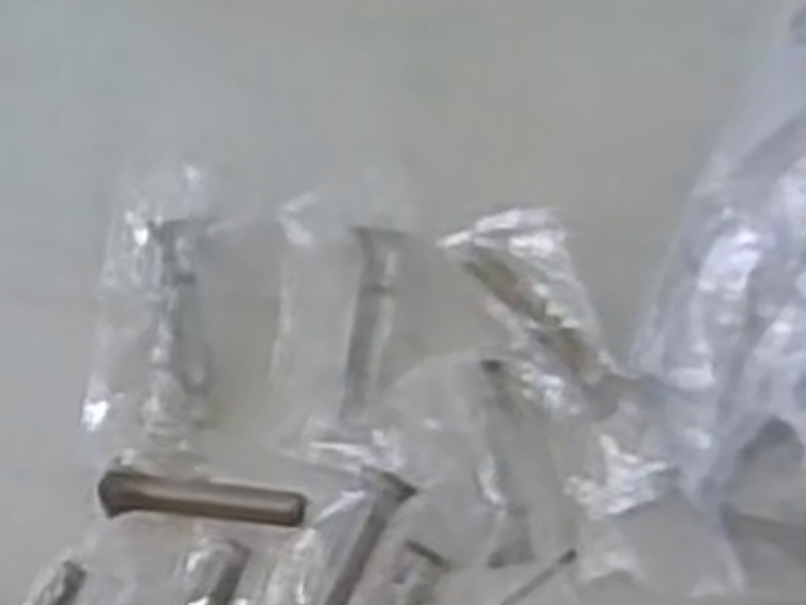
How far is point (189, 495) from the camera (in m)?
0.492
